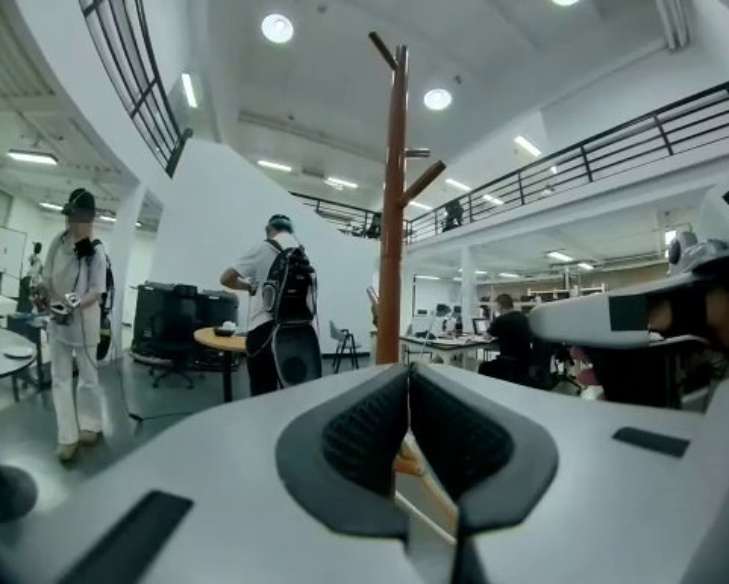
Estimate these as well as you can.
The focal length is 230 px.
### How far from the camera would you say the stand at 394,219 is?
31.9 centimetres.

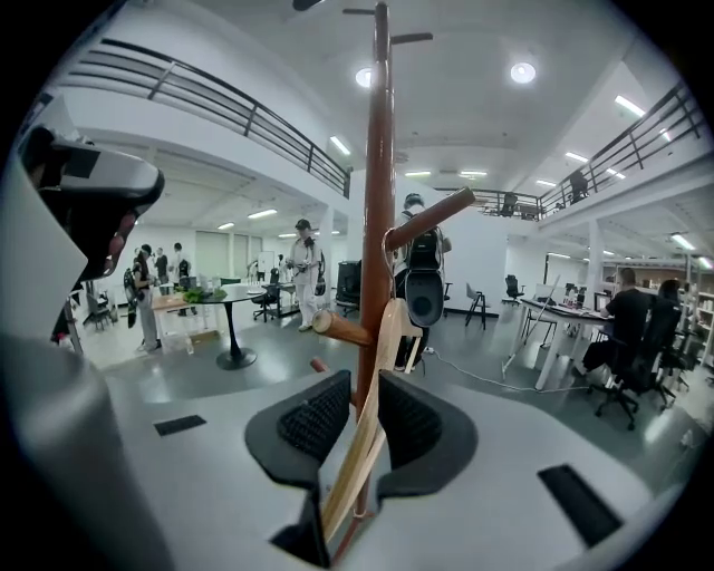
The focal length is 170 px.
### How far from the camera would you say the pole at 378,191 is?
15.9 centimetres.

